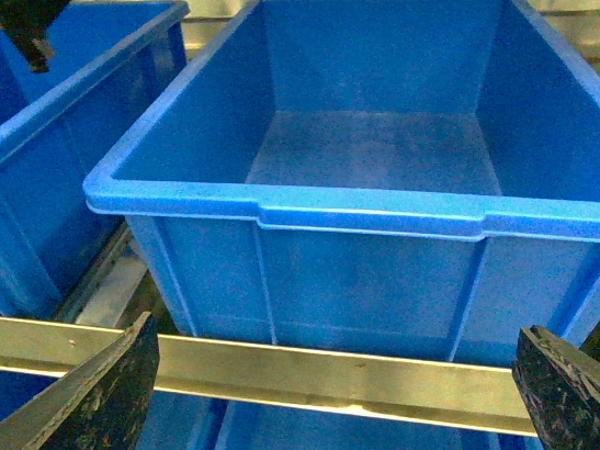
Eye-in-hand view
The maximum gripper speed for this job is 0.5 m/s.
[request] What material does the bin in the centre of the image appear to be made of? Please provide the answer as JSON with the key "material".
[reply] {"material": "plastic"}
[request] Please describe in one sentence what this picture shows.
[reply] The picture shows an empty open-topped bin resting on a rack with horizontal rails, with part of another bin to its left and the tips of two gripper fingers at the lower corners.
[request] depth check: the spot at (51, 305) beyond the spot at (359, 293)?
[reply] yes
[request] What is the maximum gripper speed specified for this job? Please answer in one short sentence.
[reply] The maximum gripper speed is 0.5 m/s.
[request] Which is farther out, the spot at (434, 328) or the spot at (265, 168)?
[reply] The spot at (265, 168) is farther.
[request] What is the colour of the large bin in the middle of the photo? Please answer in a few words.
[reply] Bright blue.
